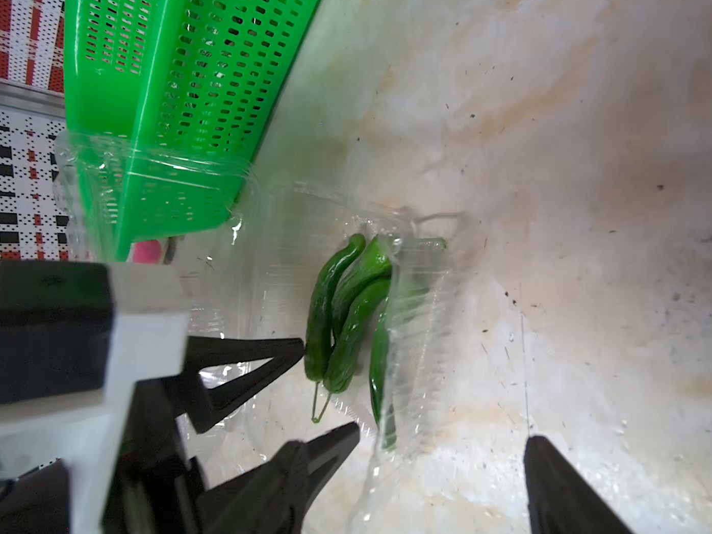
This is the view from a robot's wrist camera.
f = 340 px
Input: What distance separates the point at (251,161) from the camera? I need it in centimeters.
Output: Around 34.2 centimeters
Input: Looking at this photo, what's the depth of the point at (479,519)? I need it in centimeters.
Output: Around 18.0 centimeters
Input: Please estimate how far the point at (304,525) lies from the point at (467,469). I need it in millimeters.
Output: Around 192 millimeters
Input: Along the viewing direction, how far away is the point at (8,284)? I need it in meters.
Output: Around 0.110 meters
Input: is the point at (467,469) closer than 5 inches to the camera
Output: No
